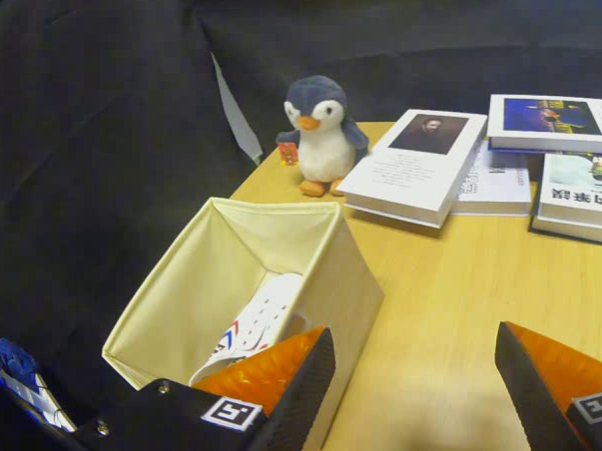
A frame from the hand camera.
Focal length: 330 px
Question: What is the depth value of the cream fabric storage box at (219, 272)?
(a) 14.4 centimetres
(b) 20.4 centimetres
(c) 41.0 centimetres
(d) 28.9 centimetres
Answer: c

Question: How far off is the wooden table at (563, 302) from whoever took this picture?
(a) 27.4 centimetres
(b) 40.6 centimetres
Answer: a

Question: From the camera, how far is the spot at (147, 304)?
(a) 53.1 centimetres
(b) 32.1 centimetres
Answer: b

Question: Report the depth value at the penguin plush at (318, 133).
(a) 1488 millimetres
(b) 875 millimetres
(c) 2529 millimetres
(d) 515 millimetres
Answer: d

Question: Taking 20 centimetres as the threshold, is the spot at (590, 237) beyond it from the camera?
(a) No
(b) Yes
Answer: b

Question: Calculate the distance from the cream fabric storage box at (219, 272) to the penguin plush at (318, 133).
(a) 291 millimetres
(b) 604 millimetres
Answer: a

